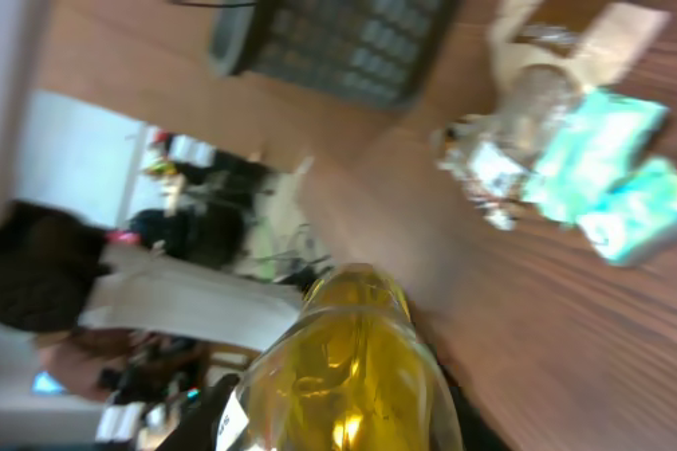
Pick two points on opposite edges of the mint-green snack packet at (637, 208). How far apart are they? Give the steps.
True size ≈ 5.5 cm
Opposite edges: (619, 185), (667, 244)
Apparent size = √((667 - 619)² + (244 - 185)²) = 76 px
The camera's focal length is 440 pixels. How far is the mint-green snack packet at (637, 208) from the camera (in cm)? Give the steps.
Distance from the camera = focal length · true size / apparent size = 440 · 5.5 / 76 = 31.8 cm
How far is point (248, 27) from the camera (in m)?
0.49
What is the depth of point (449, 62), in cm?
60.3
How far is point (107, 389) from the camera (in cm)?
158.3
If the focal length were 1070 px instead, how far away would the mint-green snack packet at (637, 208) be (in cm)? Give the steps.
Distance from the camera = focal length · true size / apparent size = 1070 · 5.5 / 76 = 77.4 cm
